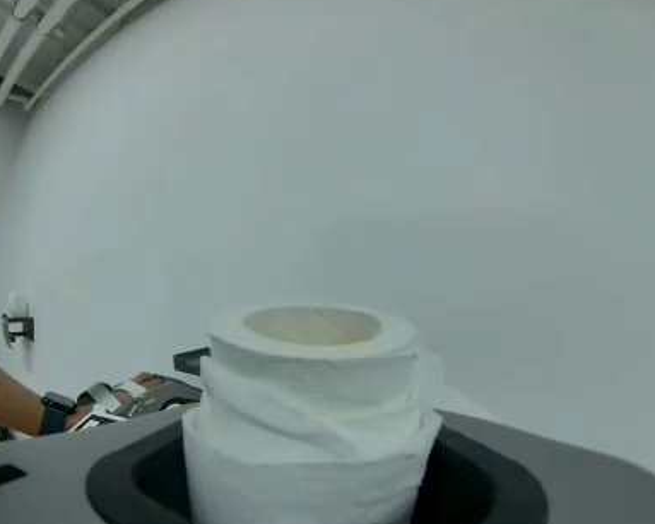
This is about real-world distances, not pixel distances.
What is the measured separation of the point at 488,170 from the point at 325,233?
10.55 inches

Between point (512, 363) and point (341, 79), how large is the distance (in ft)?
1.807

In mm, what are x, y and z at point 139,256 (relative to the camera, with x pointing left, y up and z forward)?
(427, 18, 505)

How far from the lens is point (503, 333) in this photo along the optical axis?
311mm

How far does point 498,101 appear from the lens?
35.6 centimetres

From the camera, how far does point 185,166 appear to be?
50.2 centimetres

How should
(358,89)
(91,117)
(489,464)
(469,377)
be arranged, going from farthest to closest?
(91,117) → (358,89) → (469,377) → (489,464)

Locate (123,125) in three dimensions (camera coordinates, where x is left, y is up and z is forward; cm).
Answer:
(60.7, 42.2, 60.3)

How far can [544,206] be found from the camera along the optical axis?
0.319m

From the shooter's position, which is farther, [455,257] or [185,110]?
[185,110]

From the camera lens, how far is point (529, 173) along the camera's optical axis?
1.085 ft

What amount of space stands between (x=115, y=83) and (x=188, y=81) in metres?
0.468

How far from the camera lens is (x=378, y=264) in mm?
371

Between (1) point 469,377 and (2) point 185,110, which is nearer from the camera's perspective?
(1) point 469,377

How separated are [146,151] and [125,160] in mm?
91

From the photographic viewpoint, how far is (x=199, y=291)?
1.462 ft

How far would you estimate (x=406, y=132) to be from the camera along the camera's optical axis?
1.280 feet

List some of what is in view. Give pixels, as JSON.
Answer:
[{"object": "new roll", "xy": [312, 403]}]
